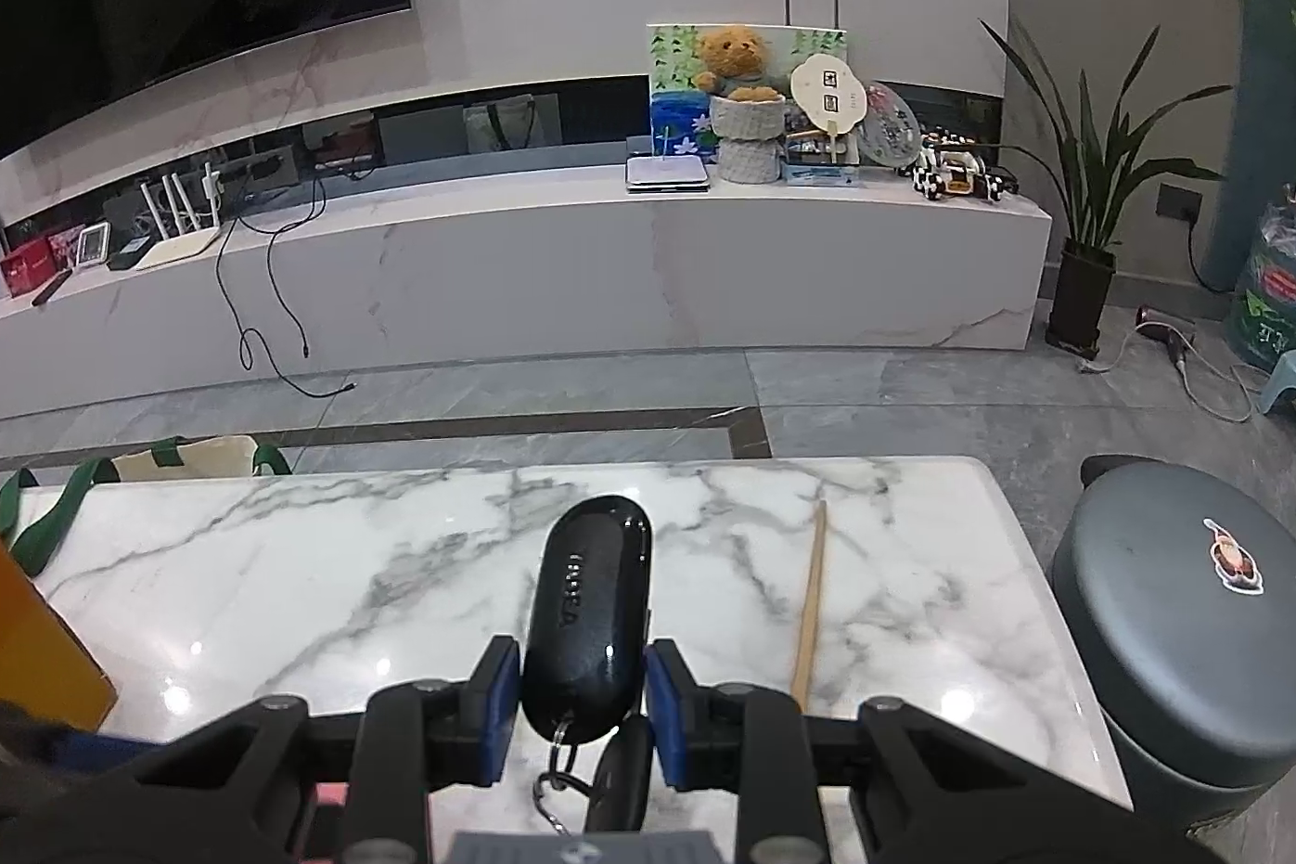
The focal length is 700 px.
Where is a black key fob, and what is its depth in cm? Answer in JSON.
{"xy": [588, 618], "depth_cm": 13.7}
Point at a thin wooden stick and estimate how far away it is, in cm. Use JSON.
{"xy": [820, 513], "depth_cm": 36.0}
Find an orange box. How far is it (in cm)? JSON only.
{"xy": [1, 664], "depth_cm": 22.5}
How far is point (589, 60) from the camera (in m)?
1.174
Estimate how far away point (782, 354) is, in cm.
126.6
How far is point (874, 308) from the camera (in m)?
1.204
